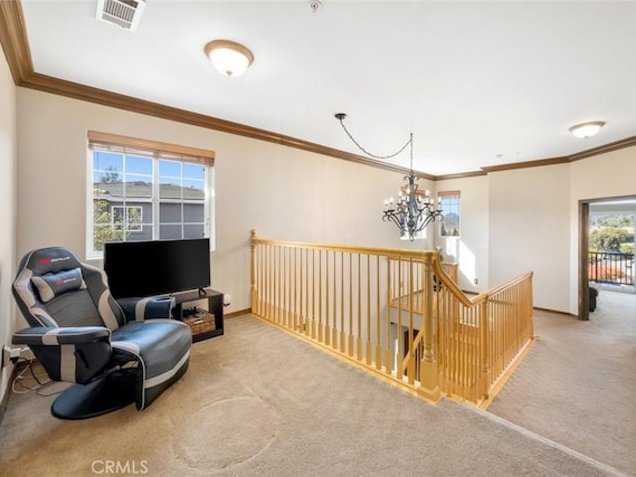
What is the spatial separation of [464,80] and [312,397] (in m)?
2.92

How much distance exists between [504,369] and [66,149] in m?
5.09

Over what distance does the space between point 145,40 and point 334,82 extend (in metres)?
1.48

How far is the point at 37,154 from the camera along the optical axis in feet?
9.12

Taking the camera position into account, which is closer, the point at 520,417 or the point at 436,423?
the point at 436,423

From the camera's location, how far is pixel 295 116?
3.58 meters

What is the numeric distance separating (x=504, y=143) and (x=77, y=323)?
5523mm

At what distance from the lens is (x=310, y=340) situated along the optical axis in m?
3.12

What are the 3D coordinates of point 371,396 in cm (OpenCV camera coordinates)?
(39, 113, 212)

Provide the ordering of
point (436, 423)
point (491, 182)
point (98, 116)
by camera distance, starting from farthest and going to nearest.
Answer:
point (491, 182) → point (98, 116) → point (436, 423)

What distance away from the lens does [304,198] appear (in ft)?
15.5

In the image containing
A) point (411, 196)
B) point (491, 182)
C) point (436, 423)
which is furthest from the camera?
point (491, 182)

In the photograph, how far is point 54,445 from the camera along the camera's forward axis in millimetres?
1752

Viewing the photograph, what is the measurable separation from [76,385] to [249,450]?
1.59m

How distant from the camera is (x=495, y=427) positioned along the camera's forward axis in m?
1.74

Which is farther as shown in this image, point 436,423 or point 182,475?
point 436,423

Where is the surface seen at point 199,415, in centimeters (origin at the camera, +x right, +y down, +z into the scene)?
(-76, 114, 198)

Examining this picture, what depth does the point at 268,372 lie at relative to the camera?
98.5 inches

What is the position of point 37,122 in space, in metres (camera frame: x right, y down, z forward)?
(-2.46, -1.03, 2.78)

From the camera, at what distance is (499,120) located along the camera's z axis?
11.5ft

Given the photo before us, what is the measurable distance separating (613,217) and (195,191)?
33.9 ft

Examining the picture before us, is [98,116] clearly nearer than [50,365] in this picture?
No

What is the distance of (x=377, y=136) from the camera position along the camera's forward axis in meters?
4.25
